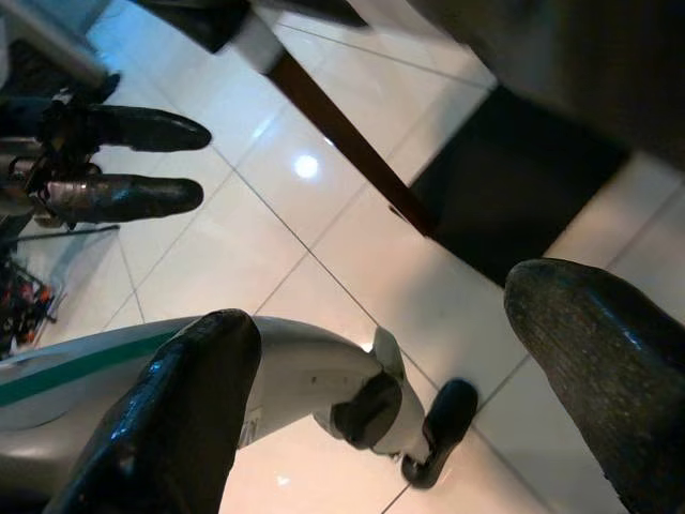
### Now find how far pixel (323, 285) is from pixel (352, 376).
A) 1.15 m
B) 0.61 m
B

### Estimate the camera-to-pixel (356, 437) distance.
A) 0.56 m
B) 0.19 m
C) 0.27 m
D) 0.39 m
D

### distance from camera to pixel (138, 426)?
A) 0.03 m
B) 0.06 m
B

